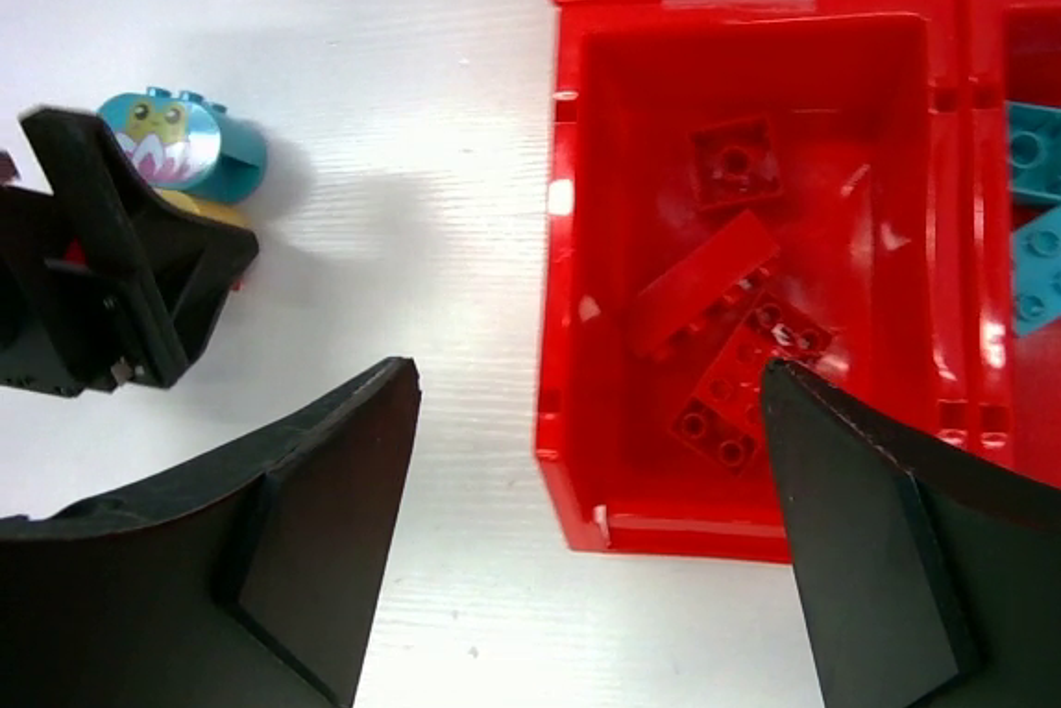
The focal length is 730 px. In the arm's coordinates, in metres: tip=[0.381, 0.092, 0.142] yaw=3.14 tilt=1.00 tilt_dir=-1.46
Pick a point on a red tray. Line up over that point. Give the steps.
Red tray: pixel (864, 63)
Going straight down, the gripper lands at: (654, 373)
Gap right in the image ≈ 0.075 m
Gap up in the image ≈ 0.099 m
Image right, in the arm's axes = (cos(yaw), sin(yaw)) = (cos(3.14), sin(3.14)) = (-1.000, 0.002)
Image up, in the arm's axes = (-sin(yaw), cos(yaw)) = (-0.002, -1.000)
Move = gap right × image right + gap up × image up = 0.075 × (-1.000, 0.002) + 0.099 × (-0.002, -1.000) = (-0.075, -0.099) m
New position = tip + move = (0.381, 0.092) + (-0.075, -0.099) = (0.306, -0.007) m
Distance to move = √((-0.075)² + (-0.099)²) = 0.124 m
Lined up before moving (within 0.02 m)? 0.124 ≥ 0.02, so no
